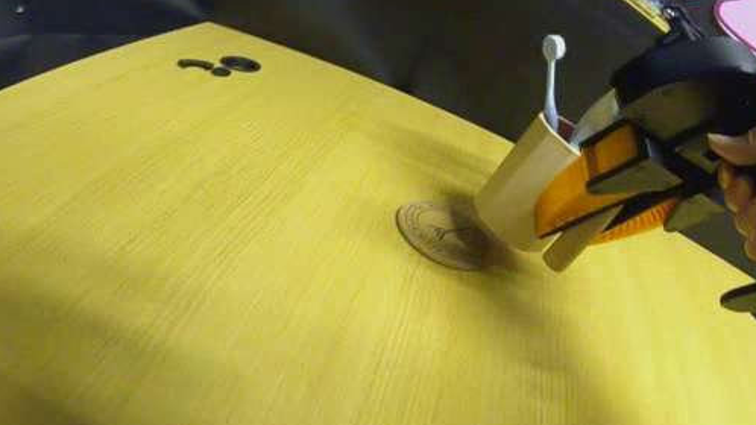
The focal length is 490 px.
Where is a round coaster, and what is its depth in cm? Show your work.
Pixel: (444, 236)
Edges: (397, 210), (487, 258)
Apparent size = √((487 − 397)² + (258 − 210)²) = 102 px
Actual size ≈ 9.2 cm
Distance = focal length × actual size ÷ apparent size = 490 × 9.2 ÷ 102 = 44.2 cm
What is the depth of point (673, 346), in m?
0.410
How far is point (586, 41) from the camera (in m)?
0.518
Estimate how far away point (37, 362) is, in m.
0.203
